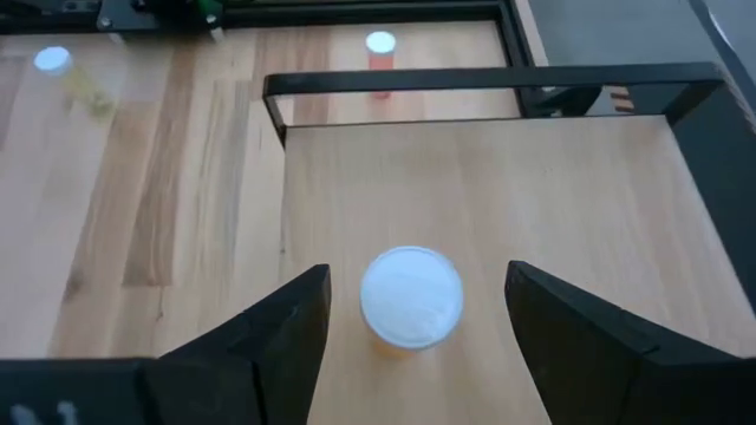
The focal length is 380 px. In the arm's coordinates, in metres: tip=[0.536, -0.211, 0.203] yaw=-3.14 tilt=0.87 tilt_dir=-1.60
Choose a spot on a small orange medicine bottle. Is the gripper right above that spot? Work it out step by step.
Small orange medicine bottle: pixel (411, 299)
Where the gripper would land: (419, 279)
Offset right in the picture ≈ -0.004 m
Offset up in the picture ≈ -0.009 m
Picture right, in the arm's axes = (cos(yaw), sin(yaw)) = (cos(-3.14), sin(-3.14)) = (-1.000, -0.002)
Picture up, in the arm's axes = (-sin(yaw), cos(yaw)) = (0.002, -1.000)
Move = offset right × picture right + offset up × picture up = -0.004 × (-1.000, -0.002) + (-0.009) × (0.002, -1.000) = (0.004, 0.009) m
New position = tip + move = (0.536, -0.211) + (0.004, 0.009) = (0.540, -0.202) m
Length of the move = √(0.004² + 0.009²) = 0.010 m
Lined up (within 0.02 m)? 0.010 < 0.02, so yes
